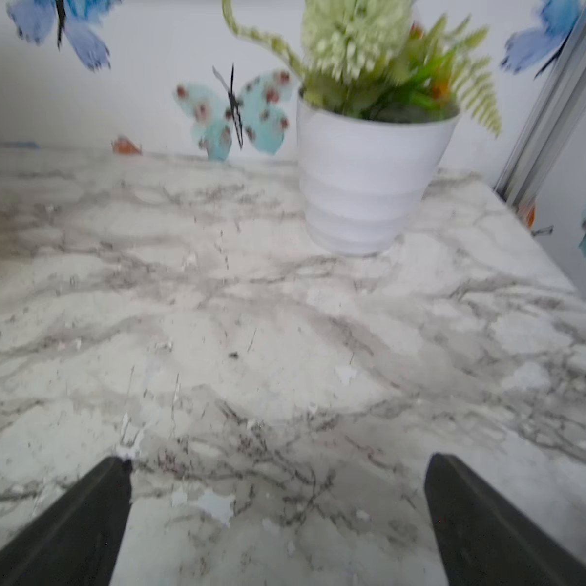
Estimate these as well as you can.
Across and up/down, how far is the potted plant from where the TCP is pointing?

Right 76 millimeters, then up 50 millimeters.

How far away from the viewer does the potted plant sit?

246 millimeters.

